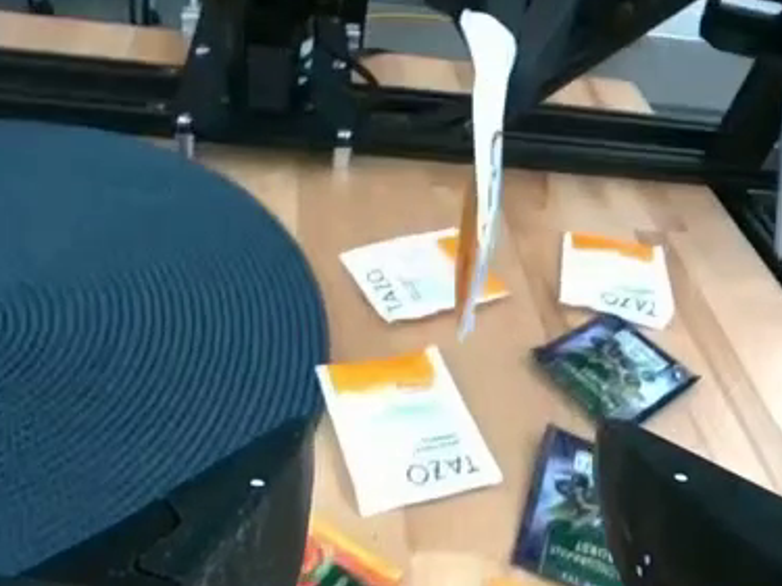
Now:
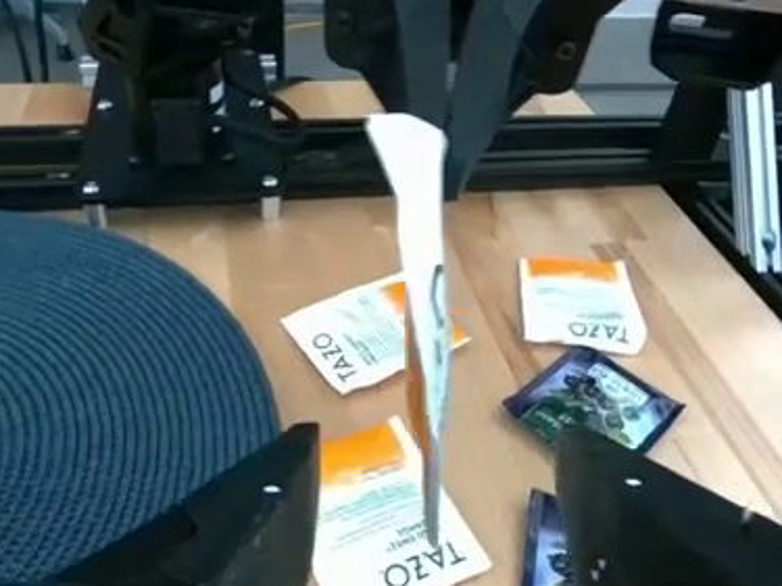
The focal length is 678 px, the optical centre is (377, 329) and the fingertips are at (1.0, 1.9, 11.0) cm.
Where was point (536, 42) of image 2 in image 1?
[599, 0]
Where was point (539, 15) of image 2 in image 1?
out of view
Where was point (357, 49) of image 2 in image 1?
out of view
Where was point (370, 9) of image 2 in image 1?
out of view
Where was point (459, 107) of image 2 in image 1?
[527, 38]
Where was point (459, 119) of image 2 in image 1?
[526, 46]
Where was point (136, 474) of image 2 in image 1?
[201, 364]
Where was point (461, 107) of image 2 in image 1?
[529, 39]
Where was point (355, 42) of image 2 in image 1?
out of view
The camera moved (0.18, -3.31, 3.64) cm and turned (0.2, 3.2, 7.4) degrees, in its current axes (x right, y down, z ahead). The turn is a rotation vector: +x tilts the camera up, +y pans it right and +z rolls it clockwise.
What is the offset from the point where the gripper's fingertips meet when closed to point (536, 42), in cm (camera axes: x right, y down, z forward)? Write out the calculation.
Match in image 1: (599, 0)
Lens distortion: small
Without the rotation = (599, 0) rotated by (-0.2, -3.2, -7.4) degrees = (515, -15)
Shift in y = -15 - 42 = -57 px
Pixels from centre = -15 - 329 = -344 px
Depth = (focal length * move down - pixels from centre * move ahead) / shift = (678 * (-3.31) - (-344) * 3.64) / (-57) = (-2244.18 - (-1252.16)) / (-57) = -992.02 / (-57) = 17.4 cm
Right of the camera = (x - centre x) * depth / focal length = (536 - 377) * 17.4 / 678 = 4.1 cm
Down from the camera = (y - centre y) * depth / focal length = (42 - 329) * 17.4 / 678 = -7.4 cm
Offset = (right, down, depth) - fingertips = (4.1, -7.4, 17.4) - (1.0, 1.9, 11.0) = (3.1, -9.3, 6.4) cm
Between the fingers? no
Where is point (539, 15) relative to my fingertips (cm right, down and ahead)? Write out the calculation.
Match in image 1: out of view, so can't triangulate
Estimated depth ~ 16.8 cm
Right of the camera = (x - centre x) * depth / focal length = (539 - 377) * 16.8 / 678 = 4.0 cm
Down from the camera = (y - centre y) * depth / focal length = (15 - 329) * 16.8 / 678 = -7.8 cm
Offset = (right, down, depth) - fingertips = (4.0, -7.8, 16.8) - (1.0, 1.9, 11.0) = (3.0, -9.7, 5.8) cm
Between the fingers? no
